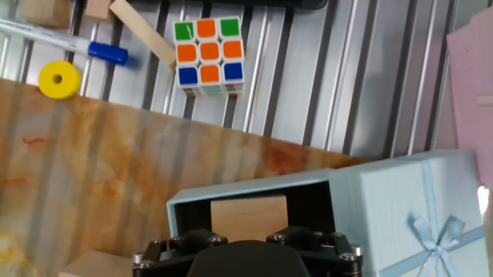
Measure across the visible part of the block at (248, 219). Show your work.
Physical size ≈ 5.9 cm
Edges: (212, 222), (286, 216)
Apparent size = √((286 - 212)² + (222 - 216)²) = 74 px
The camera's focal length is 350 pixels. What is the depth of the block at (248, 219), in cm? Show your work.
Depth = focal length · physical size / apparent size = 350 · 5.9 / 74 = 27.9 cm
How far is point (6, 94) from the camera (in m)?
0.326
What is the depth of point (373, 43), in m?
0.345
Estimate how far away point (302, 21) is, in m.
0.342
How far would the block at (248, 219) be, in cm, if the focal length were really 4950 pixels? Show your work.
Depth = focal length · physical size / apparent size = 4950 · 5.9 / 74 = 394.7 cm
